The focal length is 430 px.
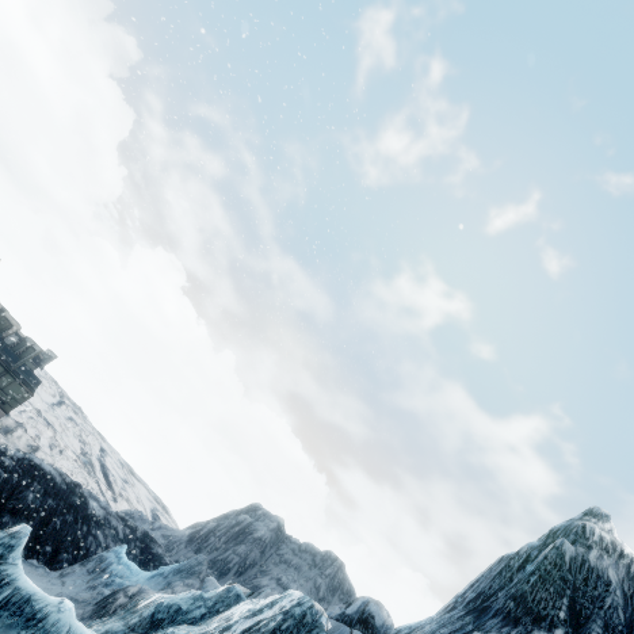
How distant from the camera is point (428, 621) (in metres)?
19.0

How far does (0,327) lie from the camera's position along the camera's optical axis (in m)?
29.8

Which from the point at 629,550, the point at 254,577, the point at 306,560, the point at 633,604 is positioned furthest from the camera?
the point at 306,560

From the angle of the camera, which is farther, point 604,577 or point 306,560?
point 306,560

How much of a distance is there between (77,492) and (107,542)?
352 cm

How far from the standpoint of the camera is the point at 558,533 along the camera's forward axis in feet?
67.7

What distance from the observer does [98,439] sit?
57.1m

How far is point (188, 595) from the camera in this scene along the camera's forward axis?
7.32 metres

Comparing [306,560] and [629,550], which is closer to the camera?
[629,550]

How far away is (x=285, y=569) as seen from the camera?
1374 inches

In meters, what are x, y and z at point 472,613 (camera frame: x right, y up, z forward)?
(6.82, -13.02, 17.80)

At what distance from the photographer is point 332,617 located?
13.9m

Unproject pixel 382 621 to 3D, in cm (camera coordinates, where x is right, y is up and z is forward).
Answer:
(233, -1069, 1438)

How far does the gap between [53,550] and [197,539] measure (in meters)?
18.3

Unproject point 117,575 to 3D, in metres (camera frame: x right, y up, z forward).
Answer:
(-6.95, -9.13, 15.03)

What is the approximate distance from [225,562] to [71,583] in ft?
71.8

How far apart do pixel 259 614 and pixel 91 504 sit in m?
22.5

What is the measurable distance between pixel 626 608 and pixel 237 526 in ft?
94.0

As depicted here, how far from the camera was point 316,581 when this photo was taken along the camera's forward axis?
34.5 metres

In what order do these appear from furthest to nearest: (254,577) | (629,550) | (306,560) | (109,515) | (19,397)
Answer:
(306,560) > (254,577) > (19,397) > (109,515) > (629,550)

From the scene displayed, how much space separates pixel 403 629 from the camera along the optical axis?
62.9 ft

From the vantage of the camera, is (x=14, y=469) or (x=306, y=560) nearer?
(x=14, y=469)

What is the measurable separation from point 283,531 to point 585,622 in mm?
27856
